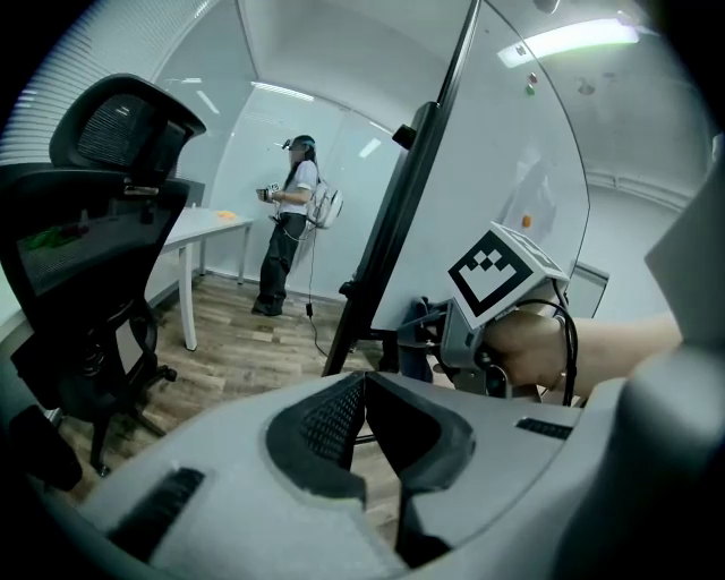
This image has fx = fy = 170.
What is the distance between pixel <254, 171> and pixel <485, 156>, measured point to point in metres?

Just about 2.12 m.

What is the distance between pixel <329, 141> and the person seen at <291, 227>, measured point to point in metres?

Just about 1.21 m.

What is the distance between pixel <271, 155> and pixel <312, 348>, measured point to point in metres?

Just about 2.00 m.

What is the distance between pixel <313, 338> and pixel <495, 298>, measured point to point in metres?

Just about 1.51 m.

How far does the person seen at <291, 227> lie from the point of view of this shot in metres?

The depth is 1.30 m.

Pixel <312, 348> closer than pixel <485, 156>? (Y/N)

N

